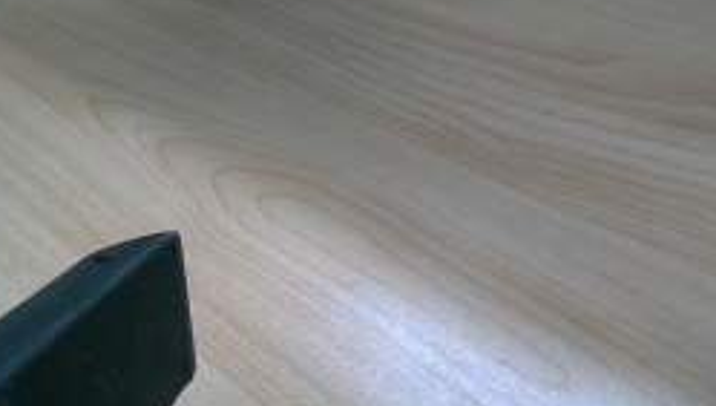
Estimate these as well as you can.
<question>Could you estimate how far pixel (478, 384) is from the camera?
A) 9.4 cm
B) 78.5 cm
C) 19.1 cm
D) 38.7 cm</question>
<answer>C) 19.1 cm</answer>
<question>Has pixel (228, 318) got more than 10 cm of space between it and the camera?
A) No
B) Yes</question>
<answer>B) Yes</answer>
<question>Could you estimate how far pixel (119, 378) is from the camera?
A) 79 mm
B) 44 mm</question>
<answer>A) 79 mm</answer>
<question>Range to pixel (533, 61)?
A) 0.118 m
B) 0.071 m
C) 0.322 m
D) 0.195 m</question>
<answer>C) 0.322 m</answer>
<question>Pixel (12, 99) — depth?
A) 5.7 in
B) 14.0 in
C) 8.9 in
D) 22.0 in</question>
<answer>B) 14.0 in</answer>
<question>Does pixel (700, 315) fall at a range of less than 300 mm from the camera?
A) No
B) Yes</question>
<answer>B) Yes</answer>
